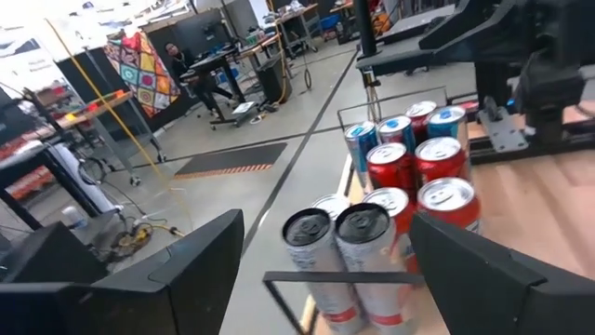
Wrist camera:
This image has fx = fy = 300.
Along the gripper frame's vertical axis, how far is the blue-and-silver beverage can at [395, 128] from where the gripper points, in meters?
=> The up/down move of the end effector in its own frame that lines it up with the blue-and-silver beverage can at [395, 128] is 0.043 m down.
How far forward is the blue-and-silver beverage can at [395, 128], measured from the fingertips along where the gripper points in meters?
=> 0.360 m more.
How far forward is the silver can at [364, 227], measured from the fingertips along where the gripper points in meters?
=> 0.149 m more.
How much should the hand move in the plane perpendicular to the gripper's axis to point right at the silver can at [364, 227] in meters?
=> 0.050 m to the right and 0.091 m down should do it.
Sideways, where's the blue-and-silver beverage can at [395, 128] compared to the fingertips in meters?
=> For the blue-and-silver beverage can at [395, 128]: 0.135 m to the right.
